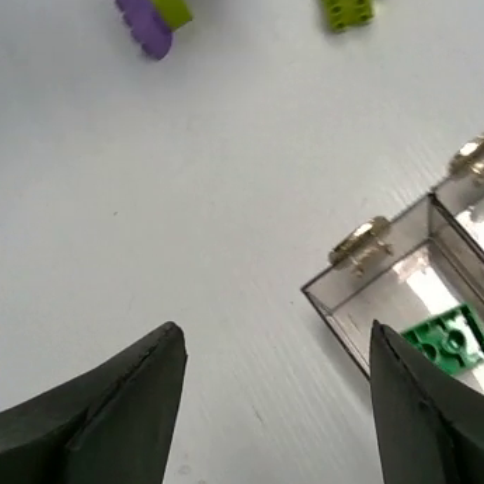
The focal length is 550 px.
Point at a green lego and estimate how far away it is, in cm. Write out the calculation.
Location: (453, 341)
Endpoints: (434, 317), (464, 370)
Size in the image = sqrt((464 - 434)^2 + (370 - 317)^2) = 61 px
Actual size: about 3.1 cm
Depth = focal length * actual size / size in the image = 550 * 3.1 / 61 = 28.0 cm
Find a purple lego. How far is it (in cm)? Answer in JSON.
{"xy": [150, 30], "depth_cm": 37.9}
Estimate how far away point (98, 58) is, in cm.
41.8
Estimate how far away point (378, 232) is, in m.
0.282
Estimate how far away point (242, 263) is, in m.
0.351
